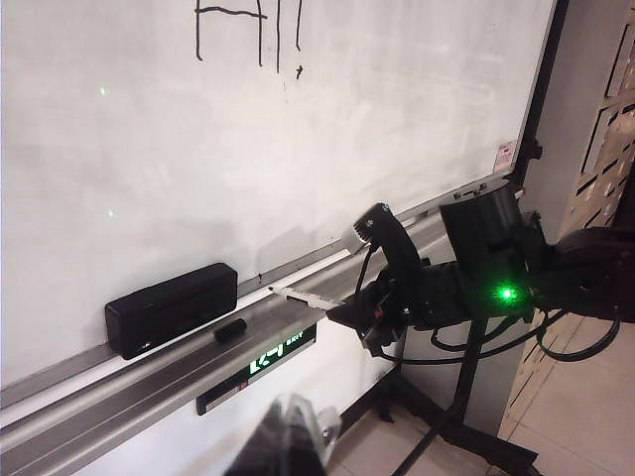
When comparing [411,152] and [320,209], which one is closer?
[320,209]

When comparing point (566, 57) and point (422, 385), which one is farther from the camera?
point (422, 385)

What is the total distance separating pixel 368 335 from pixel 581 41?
0.93 metres

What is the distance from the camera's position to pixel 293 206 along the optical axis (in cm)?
53.4

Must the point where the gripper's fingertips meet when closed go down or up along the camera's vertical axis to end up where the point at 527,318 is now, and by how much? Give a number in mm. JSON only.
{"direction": "down", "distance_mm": 28}

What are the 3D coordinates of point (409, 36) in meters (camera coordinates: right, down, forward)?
(0.107, -0.262, 0.584)

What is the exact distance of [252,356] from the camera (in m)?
0.47

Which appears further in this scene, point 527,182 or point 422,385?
point 422,385

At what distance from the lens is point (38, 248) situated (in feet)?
1.09

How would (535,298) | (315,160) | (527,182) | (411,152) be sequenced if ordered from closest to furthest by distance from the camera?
(535,298) < (315,160) < (411,152) < (527,182)

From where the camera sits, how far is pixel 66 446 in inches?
13.80

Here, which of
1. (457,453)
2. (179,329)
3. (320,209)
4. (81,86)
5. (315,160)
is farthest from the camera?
(457,453)

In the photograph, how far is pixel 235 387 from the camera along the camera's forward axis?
1.06 meters

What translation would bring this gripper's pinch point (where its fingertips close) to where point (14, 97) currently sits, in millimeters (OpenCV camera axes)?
(-189, -128, 192)

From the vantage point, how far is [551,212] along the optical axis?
3.742ft

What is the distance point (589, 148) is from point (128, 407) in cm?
110.8

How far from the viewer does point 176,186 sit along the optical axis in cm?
40.1

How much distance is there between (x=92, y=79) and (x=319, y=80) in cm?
24.0

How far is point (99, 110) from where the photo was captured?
0.33 meters

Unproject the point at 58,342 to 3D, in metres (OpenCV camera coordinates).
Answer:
(-0.221, 0.085, 0.374)

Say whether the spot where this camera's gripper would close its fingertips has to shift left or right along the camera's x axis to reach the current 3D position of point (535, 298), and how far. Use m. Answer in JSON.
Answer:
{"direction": "right", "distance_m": 0.176}

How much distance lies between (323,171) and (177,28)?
9.64 inches

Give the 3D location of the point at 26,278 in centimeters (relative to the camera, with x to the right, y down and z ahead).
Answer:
(-22.2, 2.9, 33.5)

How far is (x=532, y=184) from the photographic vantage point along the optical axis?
45.07 inches

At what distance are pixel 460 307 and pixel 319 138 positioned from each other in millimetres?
252

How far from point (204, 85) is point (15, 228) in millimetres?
182

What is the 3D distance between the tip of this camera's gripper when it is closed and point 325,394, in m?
1.42
